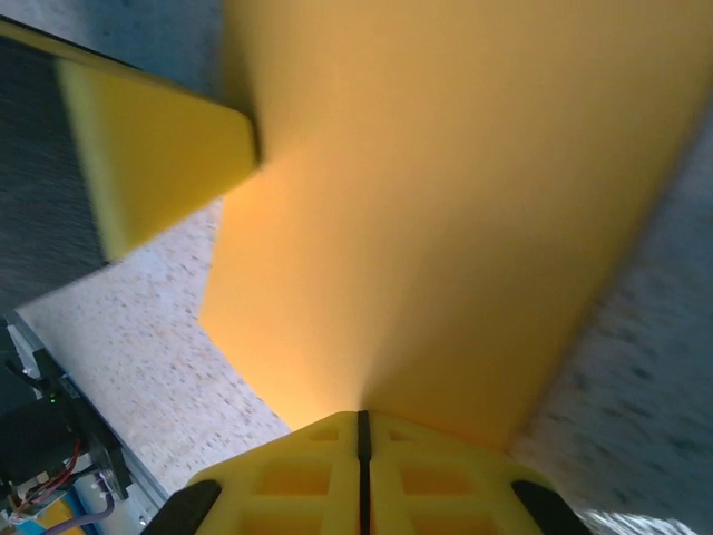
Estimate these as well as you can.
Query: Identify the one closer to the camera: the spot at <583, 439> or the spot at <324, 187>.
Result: spot at <583, 439>
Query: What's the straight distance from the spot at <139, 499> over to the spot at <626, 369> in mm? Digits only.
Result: 435
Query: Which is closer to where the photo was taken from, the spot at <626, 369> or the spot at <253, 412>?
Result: spot at <626, 369>
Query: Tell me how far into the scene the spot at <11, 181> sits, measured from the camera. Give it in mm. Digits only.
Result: 72
